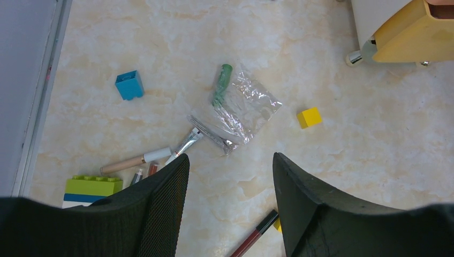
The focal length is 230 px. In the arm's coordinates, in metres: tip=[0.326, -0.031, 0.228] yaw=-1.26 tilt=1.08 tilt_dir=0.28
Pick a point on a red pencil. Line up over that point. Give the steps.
Red pencil: at (267, 222)
Where the gripper would land: (222, 170)
Error right in the image: about 0.065 m
Error up in the image: about -0.075 m
Image right, in the arm's axes = (cos(yaw), sin(yaw)) = (cos(-1.26), sin(-1.26)) = (0.306, -0.952)
Image up, in the arm's axes = (-sin(yaw), cos(yaw)) = (0.952, 0.306)
Move = error right * image right + error up * image up = 0.065 * (0.306, -0.952) + (-0.075) * (0.952, 0.306) = (-0.052, -0.085) m
Goal = tip + move = (0.326, -0.031) + (-0.052, -0.085) = (0.274, -0.116) m
Length of the move = sqrt((-0.052)^2 + (-0.085)^2) = 0.100 m
Lined up before the move (within 0.02 m)? 0.100 >= 0.02, so no
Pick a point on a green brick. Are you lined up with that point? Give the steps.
Green brick: at (82, 184)
Where the gripper would land: (222, 170)
Error right in the image: about -0.189 m
Error up in the image: about -0.023 m
Image right, in the arm's axes = (cos(yaw), sin(yaw)) = (cos(-1.26), sin(-1.26)) = (0.306, -0.952)
Image up, in the arm's axes = (-sin(yaw), cos(yaw)) = (0.952, 0.306)
Move = error right * image right + error up * image up = -0.189 * (0.306, -0.952) + (-0.023) * (0.952, 0.306) = (-0.080, 0.173) m
Goal = tip + move = (0.326, -0.031) + (-0.080, 0.173) = (0.246, 0.142) m
Length of the move = sqrt((-0.080)^2 + 0.173^2) = 0.191 m
Lined up (within 0.02 m)? 0.191 >= 0.02, so no
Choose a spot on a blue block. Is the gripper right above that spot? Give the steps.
Blue block: at (128, 83)
Where the gripper would land: (222, 170)
Error right in the image: about -0.141 m
Error up in the image: about 0.122 m
Image right, in the arm's axes = (cos(yaw), sin(yaw)) = (cos(-1.26), sin(-1.26)) = (0.306, -0.952)
Image up, in the arm's axes = (-sin(yaw), cos(yaw)) = (0.952, 0.306)
Move = error right * image right + error up * image up = -0.141 * (0.306, -0.952) + 0.122 * (0.952, 0.306) = (0.073, 0.172) m
Goal = tip + move = (0.326, -0.031) + (0.073, 0.172) = (0.399, 0.141) m
Length of the move = sqrt(0.073^2 + 0.172^2) = 0.187 m
Lined up (within 0.02 m)? 0.187 >= 0.02, so no
